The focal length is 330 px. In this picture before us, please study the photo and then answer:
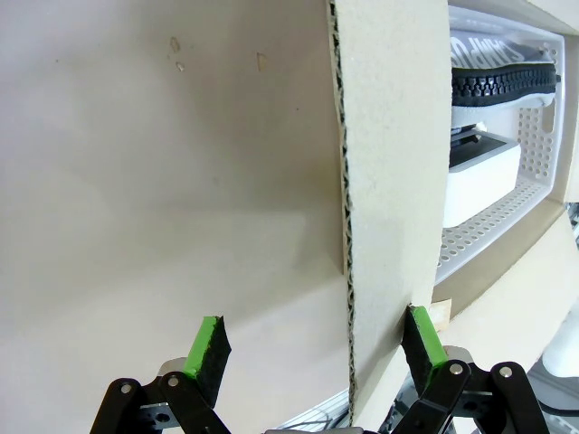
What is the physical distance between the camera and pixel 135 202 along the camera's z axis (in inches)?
7.47

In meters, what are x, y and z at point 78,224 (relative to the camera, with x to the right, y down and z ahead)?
(-0.137, -0.006, 0.174)

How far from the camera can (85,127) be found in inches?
6.13

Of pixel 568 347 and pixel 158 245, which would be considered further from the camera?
pixel 568 347

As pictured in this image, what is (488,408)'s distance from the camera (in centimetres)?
8.9

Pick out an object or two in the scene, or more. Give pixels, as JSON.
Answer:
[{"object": "tray", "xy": [533, 172]}]

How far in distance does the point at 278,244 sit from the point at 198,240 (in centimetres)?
6.6

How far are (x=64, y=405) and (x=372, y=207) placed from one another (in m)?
0.30

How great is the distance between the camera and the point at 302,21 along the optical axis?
19.5 centimetres

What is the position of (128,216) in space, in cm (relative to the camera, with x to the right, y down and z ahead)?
(-10.8, -1.1, 19.1)

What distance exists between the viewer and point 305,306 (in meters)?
0.31

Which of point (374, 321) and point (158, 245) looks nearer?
point (374, 321)

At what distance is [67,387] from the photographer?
206 millimetres

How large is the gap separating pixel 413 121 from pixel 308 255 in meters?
0.19

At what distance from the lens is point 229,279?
0.25 metres

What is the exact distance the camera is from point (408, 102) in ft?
0.31

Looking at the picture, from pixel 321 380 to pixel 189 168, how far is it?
0.30 meters
